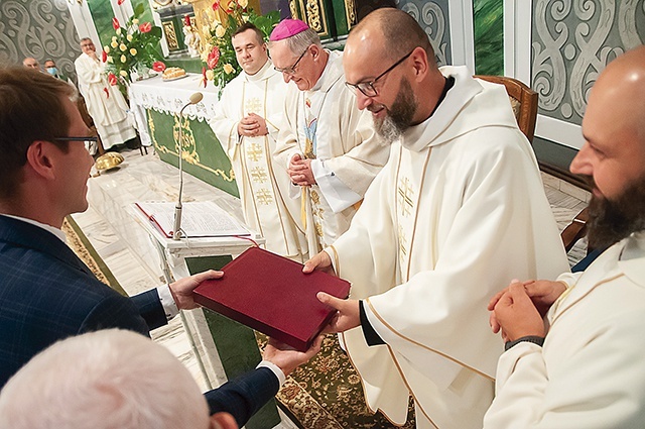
> Which would need a longer box to fit in, the black-framed glasses at pixel [370, 85] or the microphone on stand at pixel [178, 206]?
the microphone on stand
> Which is at less depth: the red leather folder at pixel [272, 296] or the open book on lectern at pixel [194, 219]?
the red leather folder
> How far is the red leather folder at pixel [272, 296] away from the black-framed glasses at pixel [370, 85]? Round it.
0.5 m
